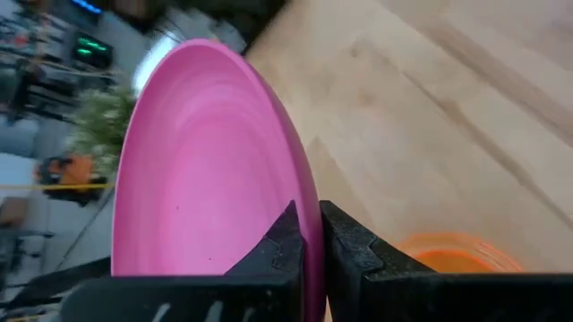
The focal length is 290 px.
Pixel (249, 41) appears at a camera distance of 0.597 meters.
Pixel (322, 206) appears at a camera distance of 0.097 meters.
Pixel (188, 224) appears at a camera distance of 0.194 meters.
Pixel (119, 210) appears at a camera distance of 0.228 meters.
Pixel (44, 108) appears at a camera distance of 3.855 meters.
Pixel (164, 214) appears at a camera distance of 0.214 meters.
